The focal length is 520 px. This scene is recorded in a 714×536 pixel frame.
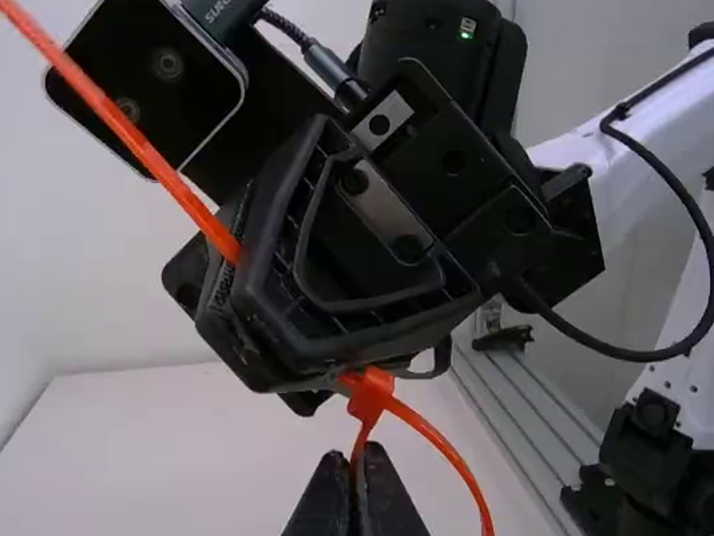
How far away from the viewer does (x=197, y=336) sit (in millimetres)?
936

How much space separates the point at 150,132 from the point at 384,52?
10.9 centimetres

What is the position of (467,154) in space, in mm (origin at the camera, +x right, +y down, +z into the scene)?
(32, -33, 152)

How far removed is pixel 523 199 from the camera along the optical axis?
0.467 feet

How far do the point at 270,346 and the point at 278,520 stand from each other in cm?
57.8

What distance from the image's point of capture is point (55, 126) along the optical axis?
31.41 inches

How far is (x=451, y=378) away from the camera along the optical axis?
34.63 inches

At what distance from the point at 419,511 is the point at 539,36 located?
2.433ft

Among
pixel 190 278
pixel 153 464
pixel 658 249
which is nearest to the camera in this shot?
pixel 190 278

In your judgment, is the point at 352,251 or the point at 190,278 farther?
the point at 190,278

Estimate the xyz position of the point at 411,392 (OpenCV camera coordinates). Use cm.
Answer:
(8.7, 20.1, 83.9)

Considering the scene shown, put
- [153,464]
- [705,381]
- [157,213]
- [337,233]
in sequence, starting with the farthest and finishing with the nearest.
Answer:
[157,213], [153,464], [705,381], [337,233]

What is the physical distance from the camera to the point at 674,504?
15.67 inches

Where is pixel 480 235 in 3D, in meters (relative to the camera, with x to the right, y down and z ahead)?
(0.034, -0.009, 0.144)

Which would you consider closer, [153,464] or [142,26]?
[142,26]

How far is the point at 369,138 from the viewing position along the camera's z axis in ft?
0.50

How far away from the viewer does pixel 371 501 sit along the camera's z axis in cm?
7.0

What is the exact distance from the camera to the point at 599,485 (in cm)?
54.8

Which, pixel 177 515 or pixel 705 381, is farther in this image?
pixel 177 515

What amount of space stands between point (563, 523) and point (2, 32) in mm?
976

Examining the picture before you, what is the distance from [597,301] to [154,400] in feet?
2.81

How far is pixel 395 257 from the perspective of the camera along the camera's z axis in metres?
0.13

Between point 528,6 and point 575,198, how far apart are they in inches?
28.28
